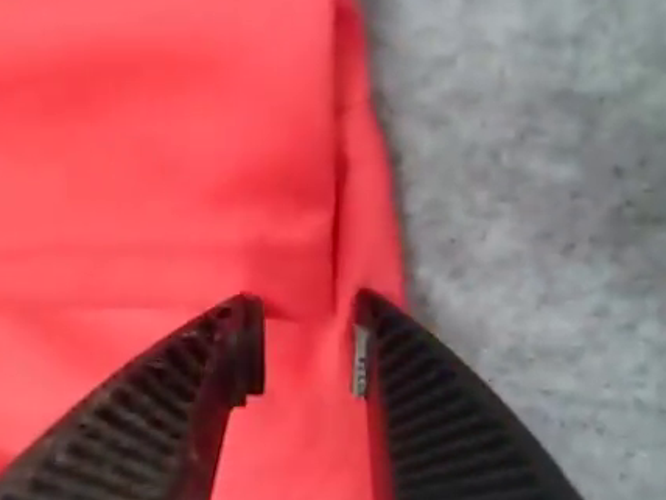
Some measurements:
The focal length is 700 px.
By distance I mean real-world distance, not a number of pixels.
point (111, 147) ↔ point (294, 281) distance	39 millimetres.
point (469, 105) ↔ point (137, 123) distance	55 millimetres.
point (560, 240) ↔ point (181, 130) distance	69 millimetres.
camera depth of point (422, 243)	129 millimetres.
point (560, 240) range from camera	128 millimetres.
